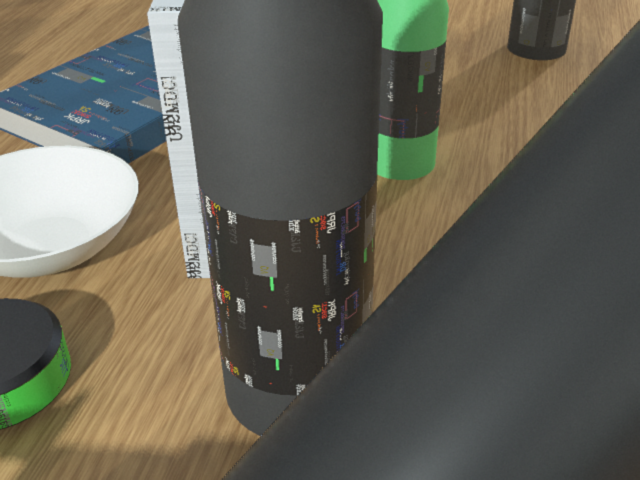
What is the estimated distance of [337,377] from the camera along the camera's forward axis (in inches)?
5.89

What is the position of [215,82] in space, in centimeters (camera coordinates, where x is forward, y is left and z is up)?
(31.2, 4.2, 6.4)

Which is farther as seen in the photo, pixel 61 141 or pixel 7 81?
pixel 7 81

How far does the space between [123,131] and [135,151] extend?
0.82 inches

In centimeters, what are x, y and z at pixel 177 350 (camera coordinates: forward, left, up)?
(49.7, 9.2, -7.1)

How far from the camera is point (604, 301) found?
131 millimetres

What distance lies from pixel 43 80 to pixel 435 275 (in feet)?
2.269

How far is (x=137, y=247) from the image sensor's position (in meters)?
0.584

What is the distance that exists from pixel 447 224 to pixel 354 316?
0.740 feet

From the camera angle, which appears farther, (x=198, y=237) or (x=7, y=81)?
(x=7, y=81)

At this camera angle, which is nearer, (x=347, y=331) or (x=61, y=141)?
(x=347, y=331)

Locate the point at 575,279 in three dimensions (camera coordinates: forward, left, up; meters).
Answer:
(0.133, -0.044, -0.007)

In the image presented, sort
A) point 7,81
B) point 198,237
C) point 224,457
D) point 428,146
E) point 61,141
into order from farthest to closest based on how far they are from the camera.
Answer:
point 7,81
point 61,141
point 428,146
point 198,237
point 224,457

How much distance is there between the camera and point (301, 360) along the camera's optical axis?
39.8 cm

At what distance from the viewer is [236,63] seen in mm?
302

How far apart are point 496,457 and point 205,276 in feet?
1.439

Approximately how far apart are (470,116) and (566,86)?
0.406 ft

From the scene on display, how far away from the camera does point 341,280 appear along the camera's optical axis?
0.376 meters

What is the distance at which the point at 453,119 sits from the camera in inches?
29.03

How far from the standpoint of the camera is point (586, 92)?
157mm

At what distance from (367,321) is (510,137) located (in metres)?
0.579

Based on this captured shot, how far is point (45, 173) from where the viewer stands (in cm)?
62.1

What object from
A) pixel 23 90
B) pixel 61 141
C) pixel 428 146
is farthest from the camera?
pixel 23 90
